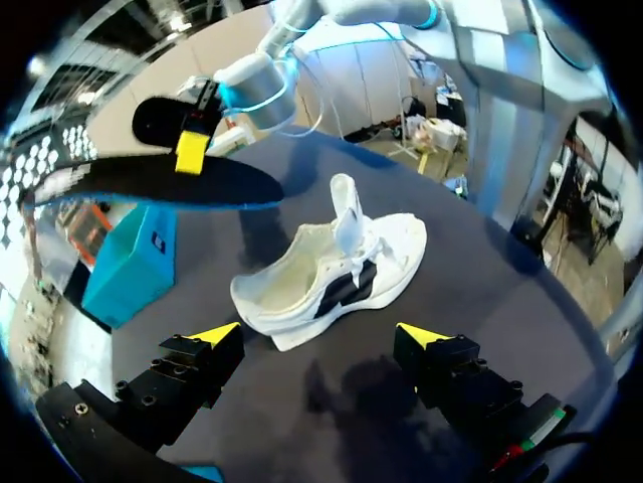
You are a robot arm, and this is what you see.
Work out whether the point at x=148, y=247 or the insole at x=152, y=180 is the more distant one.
Probably the point at x=148, y=247.
